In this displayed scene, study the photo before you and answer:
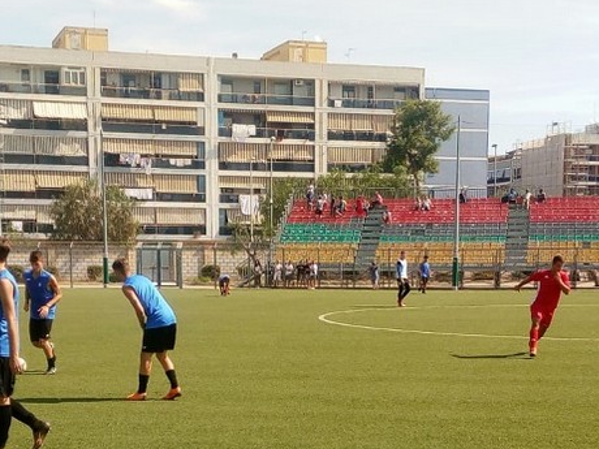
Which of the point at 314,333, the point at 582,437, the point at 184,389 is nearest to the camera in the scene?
the point at 582,437

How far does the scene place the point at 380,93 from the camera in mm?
75684

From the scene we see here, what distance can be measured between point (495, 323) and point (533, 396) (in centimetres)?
934

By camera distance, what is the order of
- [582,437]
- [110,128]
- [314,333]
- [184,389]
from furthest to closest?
[110,128] → [314,333] → [184,389] → [582,437]

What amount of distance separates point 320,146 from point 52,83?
2603cm

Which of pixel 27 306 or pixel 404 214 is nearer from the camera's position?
pixel 27 306

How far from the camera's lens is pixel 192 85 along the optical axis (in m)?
71.3

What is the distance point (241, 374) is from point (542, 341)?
691cm

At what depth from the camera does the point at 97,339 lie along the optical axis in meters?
16.1

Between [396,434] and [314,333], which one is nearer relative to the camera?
[396,434]

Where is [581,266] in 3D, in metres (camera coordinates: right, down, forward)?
(14.27, 2.12, 37.32)

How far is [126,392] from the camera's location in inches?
395

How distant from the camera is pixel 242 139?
7156cm

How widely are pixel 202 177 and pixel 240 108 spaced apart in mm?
7783

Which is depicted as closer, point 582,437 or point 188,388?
point 582,437

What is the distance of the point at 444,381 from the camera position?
1060 centimetres

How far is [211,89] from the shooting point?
2822 inches

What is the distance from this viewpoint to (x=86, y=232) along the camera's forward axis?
57.8m

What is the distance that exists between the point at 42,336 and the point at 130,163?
57.4 m

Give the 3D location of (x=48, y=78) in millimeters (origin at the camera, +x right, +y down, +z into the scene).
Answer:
(-23339, -13556, 68847)

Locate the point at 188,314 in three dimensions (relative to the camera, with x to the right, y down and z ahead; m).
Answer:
(-3.33, 2.69, 21.87)

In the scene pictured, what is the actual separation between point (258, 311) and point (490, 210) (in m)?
26.7

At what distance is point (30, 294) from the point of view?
11.9 m
